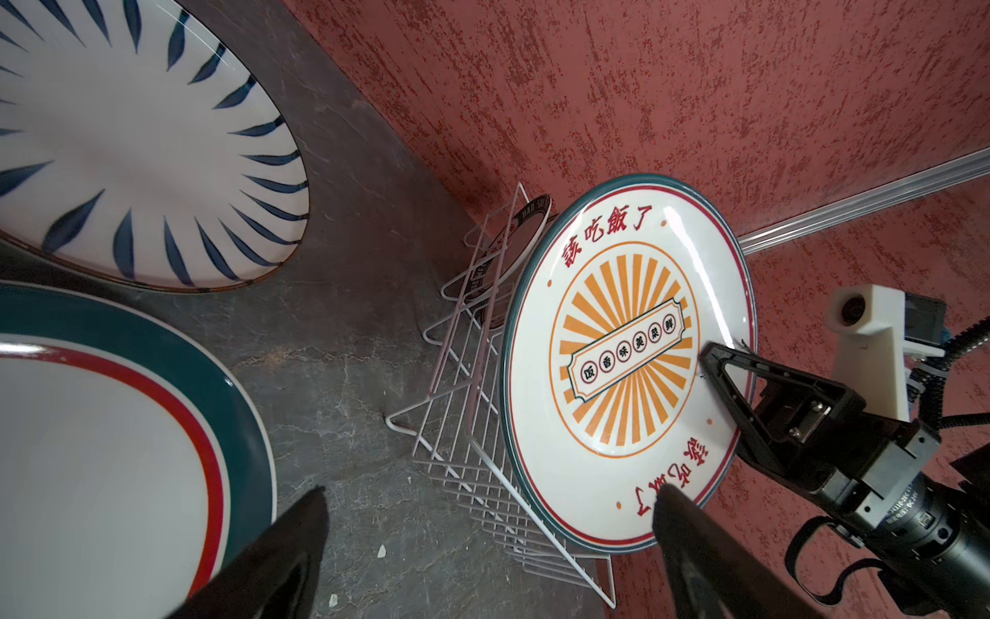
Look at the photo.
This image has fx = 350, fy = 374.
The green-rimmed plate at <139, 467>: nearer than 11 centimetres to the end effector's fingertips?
no
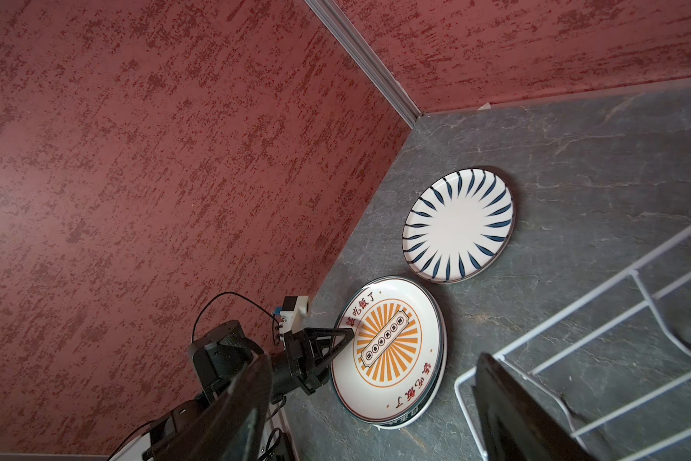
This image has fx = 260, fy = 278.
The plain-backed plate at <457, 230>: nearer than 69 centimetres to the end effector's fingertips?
yes
